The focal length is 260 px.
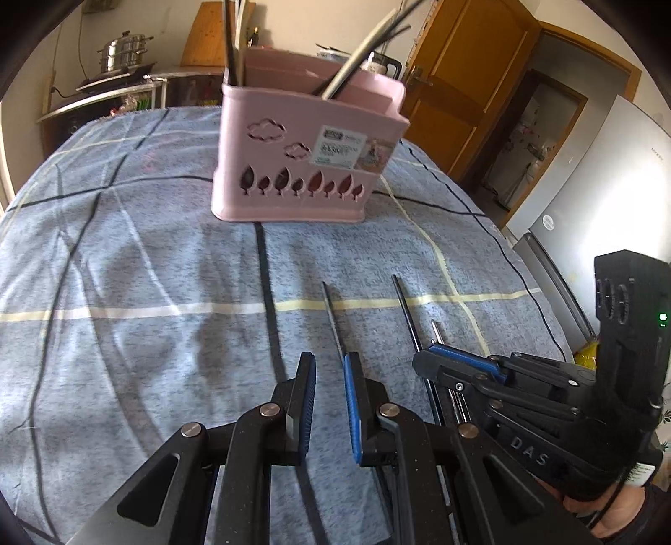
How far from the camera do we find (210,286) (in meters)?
0.150

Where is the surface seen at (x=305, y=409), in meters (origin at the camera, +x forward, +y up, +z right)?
(0.084, -0.041, -0.009)

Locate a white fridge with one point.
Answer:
(596,176)

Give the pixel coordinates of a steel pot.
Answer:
(123, 52)

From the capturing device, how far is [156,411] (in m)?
0.097

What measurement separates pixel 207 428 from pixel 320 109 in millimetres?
201

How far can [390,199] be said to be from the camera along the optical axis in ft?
0.957

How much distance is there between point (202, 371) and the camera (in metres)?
0.119

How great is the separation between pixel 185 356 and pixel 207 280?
0.053m

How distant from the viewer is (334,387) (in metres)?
0.138

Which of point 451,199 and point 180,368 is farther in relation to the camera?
point 451,199

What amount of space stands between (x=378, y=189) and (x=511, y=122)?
3.313 meters

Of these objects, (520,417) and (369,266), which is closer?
(520,417)

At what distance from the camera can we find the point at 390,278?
0.679ft

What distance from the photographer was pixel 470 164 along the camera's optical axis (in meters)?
1.535

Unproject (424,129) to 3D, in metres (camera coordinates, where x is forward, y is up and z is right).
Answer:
(1.244, 0.984, 0.551)

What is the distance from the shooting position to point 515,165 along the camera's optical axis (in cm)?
261.1

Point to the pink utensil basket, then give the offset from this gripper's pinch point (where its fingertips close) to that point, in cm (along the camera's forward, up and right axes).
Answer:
[294,168], offset (4.9, 13.1, -2.9)

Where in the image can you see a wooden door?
(457, 84)

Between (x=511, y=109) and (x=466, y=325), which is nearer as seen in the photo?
(x=466, y=325)

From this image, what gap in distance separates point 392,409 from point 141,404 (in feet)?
0.392
